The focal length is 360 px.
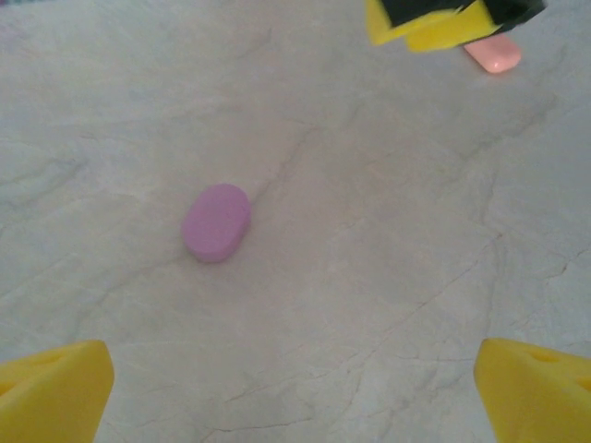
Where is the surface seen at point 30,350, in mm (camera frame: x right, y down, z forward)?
(-168, 83, 232)

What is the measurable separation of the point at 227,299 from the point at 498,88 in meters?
0.357

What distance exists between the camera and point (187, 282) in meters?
0.262

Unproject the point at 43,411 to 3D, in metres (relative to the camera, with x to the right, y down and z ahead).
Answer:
(-0.050, 0.038, 0.073)

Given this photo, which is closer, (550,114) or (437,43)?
(437,43)

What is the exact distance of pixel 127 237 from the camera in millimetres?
275

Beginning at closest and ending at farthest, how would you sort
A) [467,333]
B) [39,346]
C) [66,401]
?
[66,401] → [39,346] → [467,333]

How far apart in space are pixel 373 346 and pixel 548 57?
402 mm

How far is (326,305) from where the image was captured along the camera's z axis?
26.2cm

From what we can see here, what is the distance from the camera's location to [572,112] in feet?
1.235

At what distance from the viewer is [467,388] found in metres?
0.242

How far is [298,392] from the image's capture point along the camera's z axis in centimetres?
23.4

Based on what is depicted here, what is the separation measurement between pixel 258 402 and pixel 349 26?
1.307 feet

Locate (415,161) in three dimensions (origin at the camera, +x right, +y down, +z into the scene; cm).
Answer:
(11.4, -5.6, 33.0)

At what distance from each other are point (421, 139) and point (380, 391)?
0.226m

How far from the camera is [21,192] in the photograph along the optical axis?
28.6 centimetres

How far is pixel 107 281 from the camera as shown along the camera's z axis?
0.847ft

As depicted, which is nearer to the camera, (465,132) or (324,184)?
(324,184)

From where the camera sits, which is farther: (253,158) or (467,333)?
(253,158)

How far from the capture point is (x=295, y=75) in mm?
370

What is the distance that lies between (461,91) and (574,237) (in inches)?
7.01

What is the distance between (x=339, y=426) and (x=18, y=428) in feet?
0.660

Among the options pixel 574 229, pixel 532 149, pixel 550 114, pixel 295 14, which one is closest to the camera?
pixel 574 229
